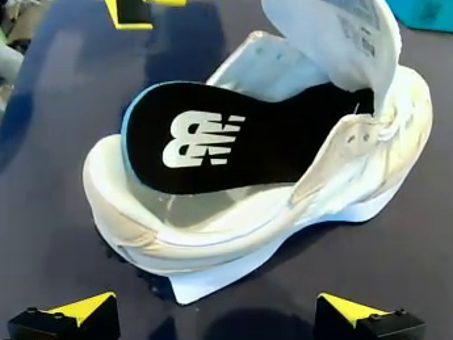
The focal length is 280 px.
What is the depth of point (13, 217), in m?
0.239
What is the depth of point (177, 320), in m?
0.187
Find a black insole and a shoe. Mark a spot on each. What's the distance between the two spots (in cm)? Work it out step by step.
Black insole: at (194, 137), depth: about 13.9 cm
Shoe: at (201, 242), depth: about 12.0 cm
Difference across the image: about 5.1 cm
Depth difference = 13.9 - 12.0 = 1.9 cm
Total distance = sqrt(difference across the image^2 + depth difference^2) = sqrt(5.1^2 + 1.9^2) = 5.4 cm
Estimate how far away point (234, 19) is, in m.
0.323
